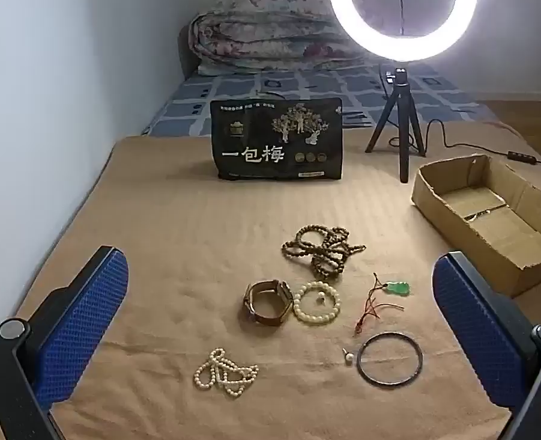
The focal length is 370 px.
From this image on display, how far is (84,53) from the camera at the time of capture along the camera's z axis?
0.607 m

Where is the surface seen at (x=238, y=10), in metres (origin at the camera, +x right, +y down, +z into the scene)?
(-0.119, -0.746, 1.177)

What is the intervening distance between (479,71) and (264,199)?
6.255 feet

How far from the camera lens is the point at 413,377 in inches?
13.64

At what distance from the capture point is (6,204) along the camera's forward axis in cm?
43.2

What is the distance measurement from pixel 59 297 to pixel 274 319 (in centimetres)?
33.5

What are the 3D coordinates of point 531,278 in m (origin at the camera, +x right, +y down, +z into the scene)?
(0.316, 0.089, 0.371)

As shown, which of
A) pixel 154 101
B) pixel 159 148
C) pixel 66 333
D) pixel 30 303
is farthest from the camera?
pixel 154 101

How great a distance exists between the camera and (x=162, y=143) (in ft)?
2.335

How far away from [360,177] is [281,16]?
2.898 feet

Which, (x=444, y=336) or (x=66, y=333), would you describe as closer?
(x=66, y=333)

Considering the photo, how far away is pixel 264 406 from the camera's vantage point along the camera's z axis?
333mm

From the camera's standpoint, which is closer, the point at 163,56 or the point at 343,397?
the point at 343,397

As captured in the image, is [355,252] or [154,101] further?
[154,101]

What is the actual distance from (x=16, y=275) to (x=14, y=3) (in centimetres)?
39.2

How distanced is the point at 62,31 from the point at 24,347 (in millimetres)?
637

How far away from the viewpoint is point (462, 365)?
348mm

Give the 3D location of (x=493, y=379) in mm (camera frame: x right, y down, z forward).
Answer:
(54, 43, 74)

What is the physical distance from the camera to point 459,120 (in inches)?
32.40

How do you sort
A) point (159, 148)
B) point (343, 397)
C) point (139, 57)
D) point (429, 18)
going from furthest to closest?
point (139, 57)
point (159, 148)
point (429, 18)
point (343, 397)

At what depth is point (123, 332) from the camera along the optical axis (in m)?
0.390

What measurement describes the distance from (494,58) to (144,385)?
2282 millimetres

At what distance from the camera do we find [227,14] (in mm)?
1184
